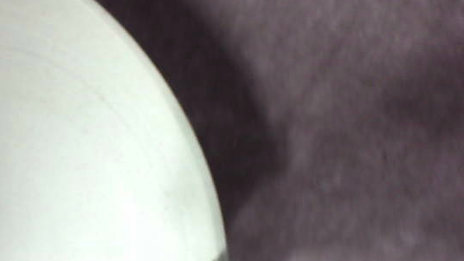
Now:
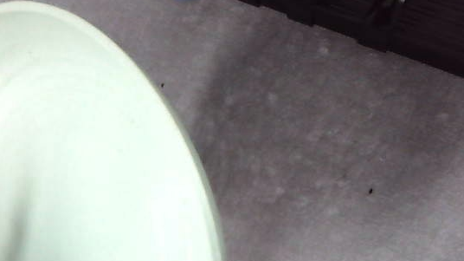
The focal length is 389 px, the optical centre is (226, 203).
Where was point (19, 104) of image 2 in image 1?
out of view
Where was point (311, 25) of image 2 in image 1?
out of view
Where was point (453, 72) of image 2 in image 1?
out of view
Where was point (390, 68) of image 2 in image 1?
out of view
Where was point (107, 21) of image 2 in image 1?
out of view
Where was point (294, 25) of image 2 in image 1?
out of view
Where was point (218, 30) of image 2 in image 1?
out of view
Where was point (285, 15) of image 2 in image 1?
out of view
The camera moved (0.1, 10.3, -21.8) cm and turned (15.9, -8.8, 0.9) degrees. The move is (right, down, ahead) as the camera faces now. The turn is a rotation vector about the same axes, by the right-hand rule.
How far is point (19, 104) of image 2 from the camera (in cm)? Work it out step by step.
Same point in image 1: out of view, so can't triangulate
Estimated depth ≈ 16.9 cm
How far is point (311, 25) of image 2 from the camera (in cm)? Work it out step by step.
Same point in image 1: out of view, so can't triangulate
Estimated depth ≈ 33.0 cm
